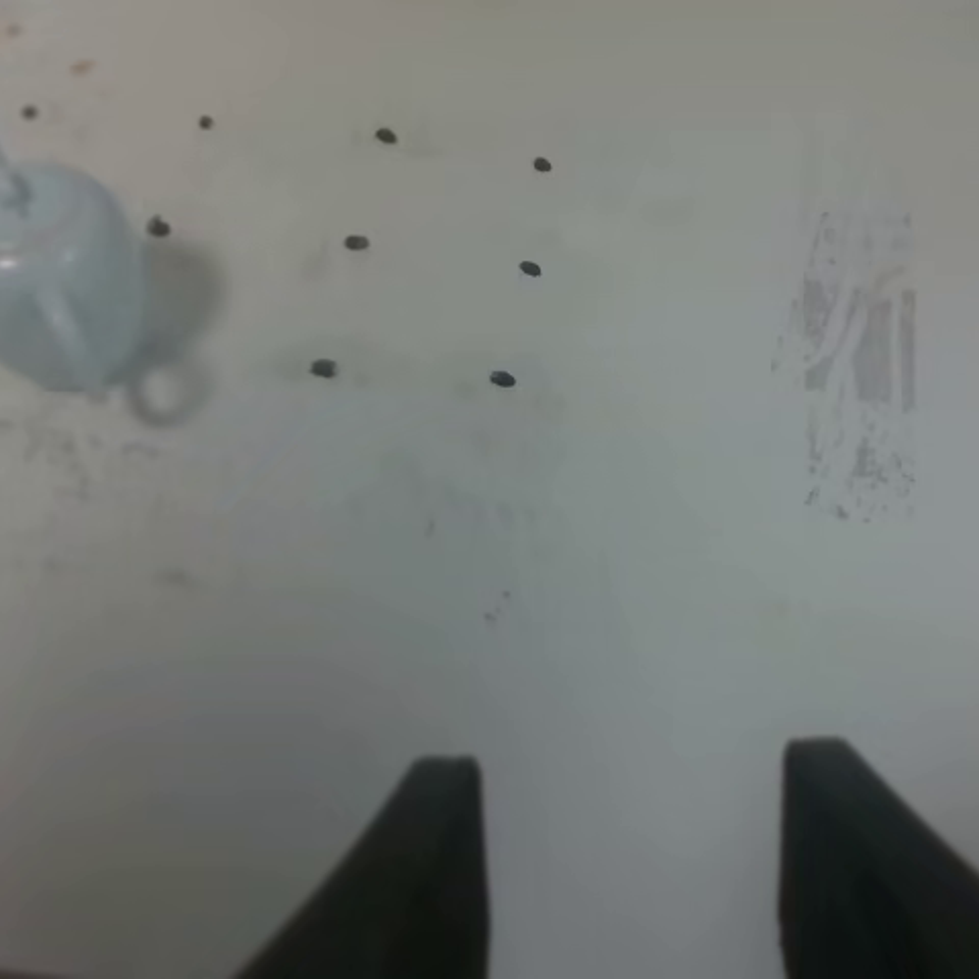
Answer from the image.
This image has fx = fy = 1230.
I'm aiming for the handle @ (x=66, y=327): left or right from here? left
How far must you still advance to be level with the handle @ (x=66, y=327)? 33.1 centimeters
